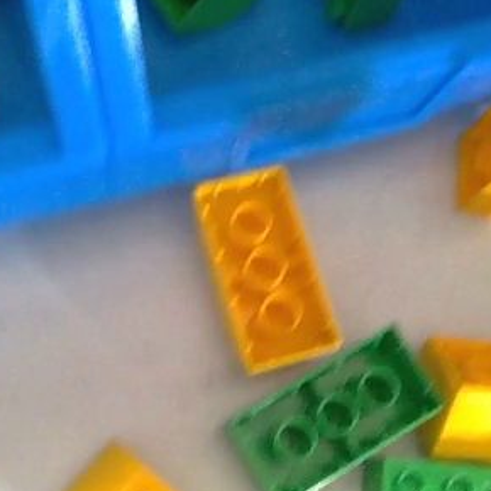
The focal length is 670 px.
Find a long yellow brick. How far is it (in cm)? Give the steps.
Pixel: (268, 268)
Endpoints: (232, 176), (294, 363)
Size in pixels = √((294 - 232)² + (363 - 176)²) = 197 px
Physical size ≈ 6.5 cm
Depth = focal length × physical size / size in pixels = 670 × 6.5 / 197 = 22.1 cm
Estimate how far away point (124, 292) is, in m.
0.233
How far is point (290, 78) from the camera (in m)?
0.193
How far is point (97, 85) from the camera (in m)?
0.167
